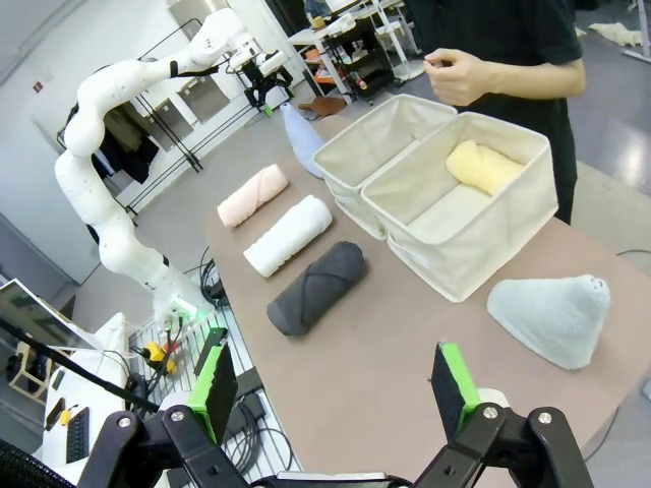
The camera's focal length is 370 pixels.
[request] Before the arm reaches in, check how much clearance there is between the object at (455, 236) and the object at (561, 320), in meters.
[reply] 0.037 m.
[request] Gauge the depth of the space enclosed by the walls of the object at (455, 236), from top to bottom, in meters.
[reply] 0.139 m.
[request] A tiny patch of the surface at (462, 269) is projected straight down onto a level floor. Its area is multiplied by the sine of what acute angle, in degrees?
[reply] 1°.
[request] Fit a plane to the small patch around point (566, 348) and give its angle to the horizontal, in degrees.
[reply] 89°.
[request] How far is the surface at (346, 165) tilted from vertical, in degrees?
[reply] 2°.
